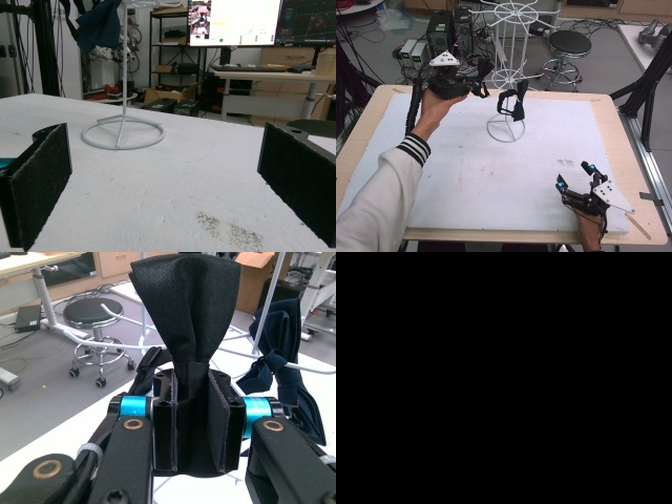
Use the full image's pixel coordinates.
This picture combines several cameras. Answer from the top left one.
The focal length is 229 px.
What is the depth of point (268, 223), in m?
0.186
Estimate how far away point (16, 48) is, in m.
2.066
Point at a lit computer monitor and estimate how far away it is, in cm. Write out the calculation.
Position in the image: (234, 20)
Edge pixels: (188, 23), (276, 23)
Size in pixels = 276 − 188 = 88 px
Actual size ≈ 58.0 cm
Distance = focal length × actual size / size in pixels = 229 × 58.0 / 88 = 150.9 cm
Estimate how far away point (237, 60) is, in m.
2.785
